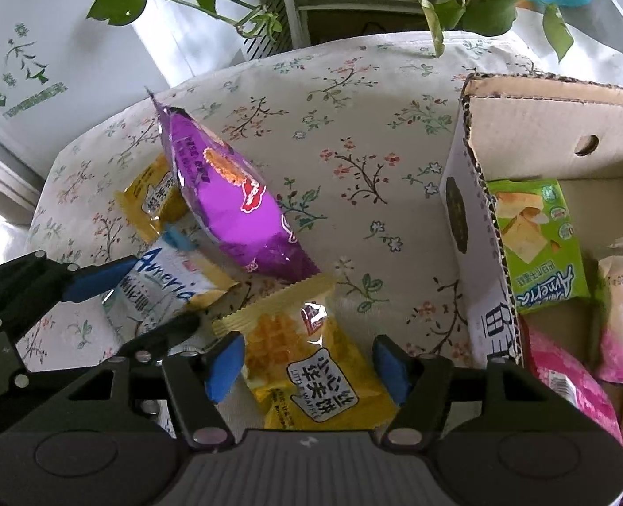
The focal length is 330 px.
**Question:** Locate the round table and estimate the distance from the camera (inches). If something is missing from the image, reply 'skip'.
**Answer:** (362, 107), 9.3 inches

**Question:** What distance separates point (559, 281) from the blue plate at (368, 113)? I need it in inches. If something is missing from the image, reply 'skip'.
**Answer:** skip

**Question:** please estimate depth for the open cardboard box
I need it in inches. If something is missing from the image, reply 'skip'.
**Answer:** About 4.8 inches

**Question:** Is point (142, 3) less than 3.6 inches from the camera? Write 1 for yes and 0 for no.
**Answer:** 0

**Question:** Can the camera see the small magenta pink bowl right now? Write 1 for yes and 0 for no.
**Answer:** 0

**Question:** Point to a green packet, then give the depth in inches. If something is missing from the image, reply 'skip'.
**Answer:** (535, 245), 5.5 inches

